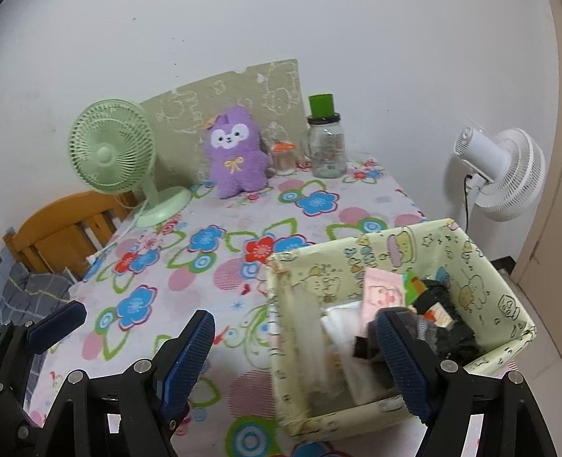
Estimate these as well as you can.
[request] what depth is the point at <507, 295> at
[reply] 13.5 cm
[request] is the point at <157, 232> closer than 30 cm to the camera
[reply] no
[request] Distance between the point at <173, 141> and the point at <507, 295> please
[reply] 74.5 cm
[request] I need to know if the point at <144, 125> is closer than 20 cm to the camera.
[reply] no
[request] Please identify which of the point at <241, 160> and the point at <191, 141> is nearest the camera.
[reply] the point at <241, 160>
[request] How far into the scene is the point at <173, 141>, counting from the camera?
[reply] 63.0 cm
